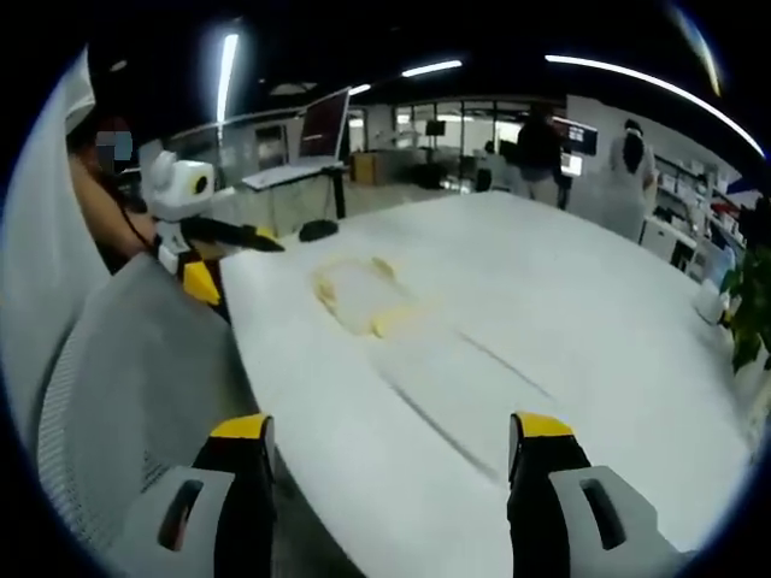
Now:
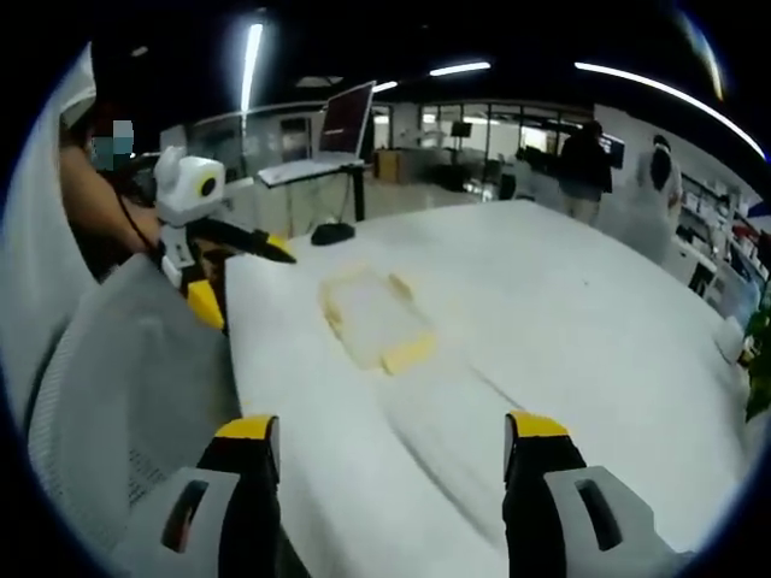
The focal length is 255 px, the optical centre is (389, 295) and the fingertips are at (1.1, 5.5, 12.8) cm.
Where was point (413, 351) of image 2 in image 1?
[400, 319]
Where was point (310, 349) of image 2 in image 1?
[306, 324]
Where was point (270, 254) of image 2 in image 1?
[260, 246]
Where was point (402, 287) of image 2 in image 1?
[386, 268]
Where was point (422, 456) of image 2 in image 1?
[417, 404]
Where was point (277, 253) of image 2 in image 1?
[267, 243]
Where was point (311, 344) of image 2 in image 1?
[306, 321]
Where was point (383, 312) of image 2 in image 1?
[371, 289]
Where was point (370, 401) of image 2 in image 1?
[365, 361]
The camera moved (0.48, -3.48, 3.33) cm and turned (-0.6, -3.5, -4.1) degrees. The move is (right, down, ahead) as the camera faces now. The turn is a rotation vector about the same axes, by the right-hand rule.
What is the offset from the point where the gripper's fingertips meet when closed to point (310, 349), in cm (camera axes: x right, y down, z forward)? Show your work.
Match in image 1: (306, 324)
Lens distortion: small
Without the rotation = (306, 324) rotated by (0.6, 3.5, 4.1) degrees = (321, 315)
Disparity in y = 315 − 349 = -34 px
Pixels from centre = 315 − 295 = 20 px
Depth = (focal length × move down − pixels from centre × move ahead) ÷ disparity = (255 × (-3.48) − 20 × 3.33) ÷ (-34) = (-887.4 − 66.6) ÷ (-34) = -954 ÷ (-34) = 28.1 cm
Right of the camera ≈ -9.2 cm
Down from the camera ≈ 6.3 cm
From the fingertips = (right, down, depth) − fingertips = (-9.2, 6.3, 28.1) − (1.1, 5.5, 12.8) = (-10.3, 0.8, 15.3) cm
Would closing now pinch that exact spot? no
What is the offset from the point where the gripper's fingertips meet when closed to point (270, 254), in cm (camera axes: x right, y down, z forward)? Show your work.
Match in image 1: (260, 246)
Lens distortion: too large to triangulate
Depth by eye ≈ 28.2 cm
Right of the camera ≈ -14.4 cm
Down from the camera ≈ -4.9 cm
From the fingertips = (right, down, depth) − fingertips = (-14.4, -4.9, 28.2) − (1.1, 5.5, 12.8) = (-15.5, -10.4, 15.4) cm
Would closing now pinch that exact spot? no
